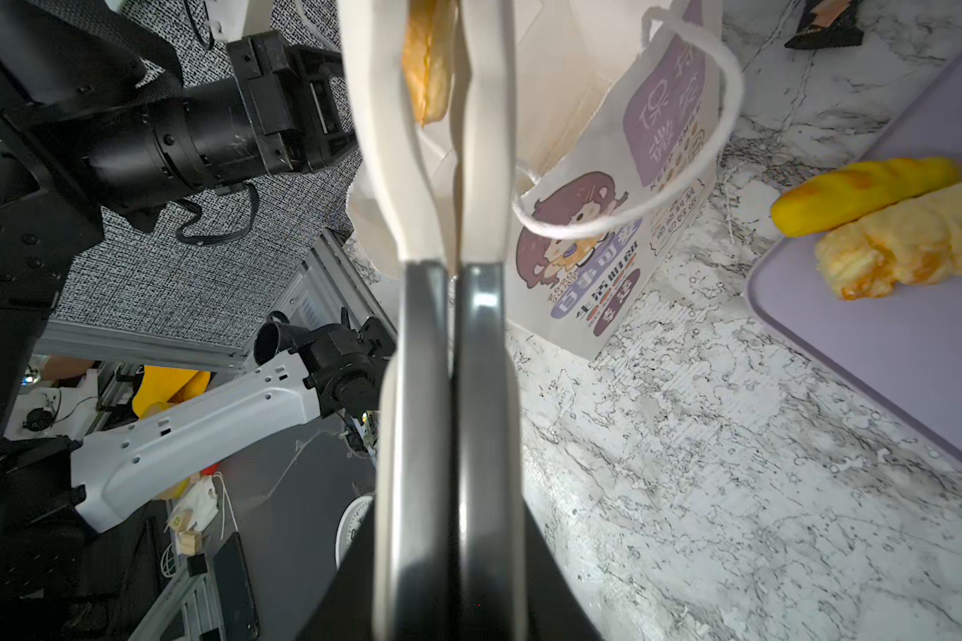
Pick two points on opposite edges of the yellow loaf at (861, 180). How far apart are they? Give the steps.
Real size ~ 3.5 cm
Edges: (855, 163), (873, 211)
Size in pixels = sqrt((873 - 855)**2 + (211 - 163)**2) = 51 px
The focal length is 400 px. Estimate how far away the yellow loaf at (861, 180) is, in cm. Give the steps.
Distance from the camera = focal length * real size / size in pixels = 400 * 3.5 / 51 = 27.5 cm
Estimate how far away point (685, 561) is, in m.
0.335
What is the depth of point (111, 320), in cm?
61.2
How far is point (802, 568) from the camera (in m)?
0.298
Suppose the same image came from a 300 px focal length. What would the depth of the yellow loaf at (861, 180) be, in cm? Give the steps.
Distance from the camera = focal length * real size / size in pixels = 300 * 3.5 / 51 = 20.6 cm
